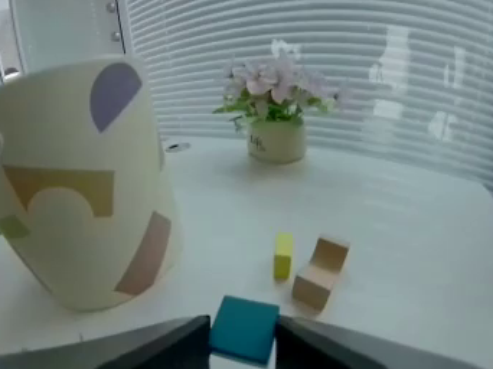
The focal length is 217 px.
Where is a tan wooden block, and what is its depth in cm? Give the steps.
Pixel: (320, 274)
Endpoints: (304, 267), (336, 281)
Span in the image = √((336 - 304)² + (281 - 267)²) = 35 px
Physical span ≈ 2.8 cm
Distance = focal length × physical span / span in the image = 217 × 2.8 / 35 = 17.4 cm
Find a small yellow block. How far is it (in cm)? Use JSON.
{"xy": [284, 255], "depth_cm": 18.2}
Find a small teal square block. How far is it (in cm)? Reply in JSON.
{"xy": [247, 329], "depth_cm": 10.6}
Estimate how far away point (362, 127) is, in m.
0.424
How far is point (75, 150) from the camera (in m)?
0.116
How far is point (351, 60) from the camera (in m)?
0.360
